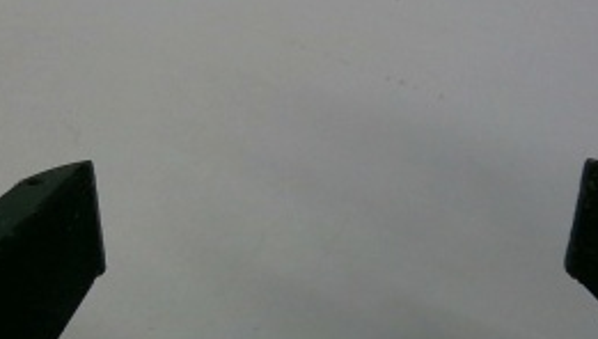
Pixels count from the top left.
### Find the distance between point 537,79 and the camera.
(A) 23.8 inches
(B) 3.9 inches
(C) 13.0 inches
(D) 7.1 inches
D

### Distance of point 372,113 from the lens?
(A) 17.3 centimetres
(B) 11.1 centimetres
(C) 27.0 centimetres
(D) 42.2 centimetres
A

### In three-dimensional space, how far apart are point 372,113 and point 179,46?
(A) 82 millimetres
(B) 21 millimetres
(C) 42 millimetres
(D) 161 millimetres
A

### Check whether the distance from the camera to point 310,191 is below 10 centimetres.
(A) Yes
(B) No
B

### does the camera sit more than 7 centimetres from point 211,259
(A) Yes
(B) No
A

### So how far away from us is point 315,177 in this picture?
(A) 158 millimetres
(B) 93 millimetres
A

